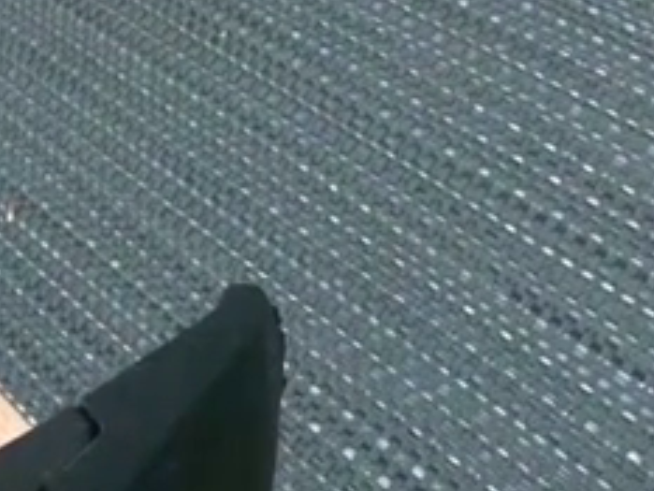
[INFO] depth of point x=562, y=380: 0.198m
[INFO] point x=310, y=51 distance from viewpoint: 0.247m
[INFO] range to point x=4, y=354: 0.258m
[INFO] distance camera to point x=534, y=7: 0.225m
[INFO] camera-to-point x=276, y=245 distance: 0.235m
